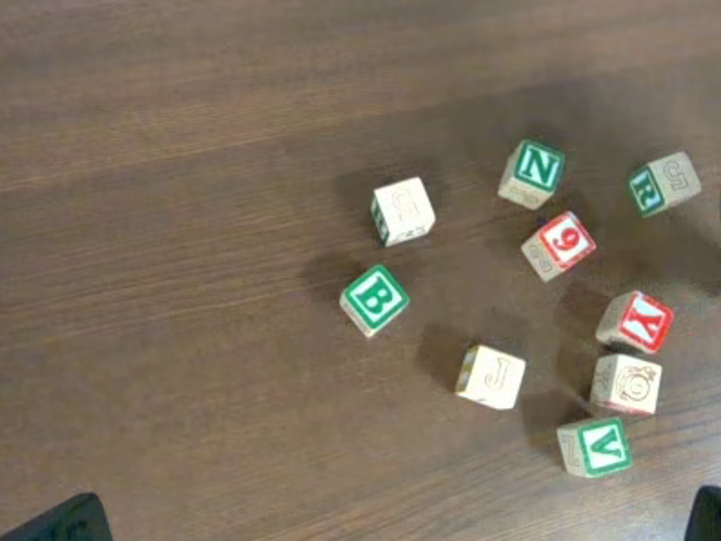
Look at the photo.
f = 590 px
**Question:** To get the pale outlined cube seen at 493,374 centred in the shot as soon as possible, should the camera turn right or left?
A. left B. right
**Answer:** B

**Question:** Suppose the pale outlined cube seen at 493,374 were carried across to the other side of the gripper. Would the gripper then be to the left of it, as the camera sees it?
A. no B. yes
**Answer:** A

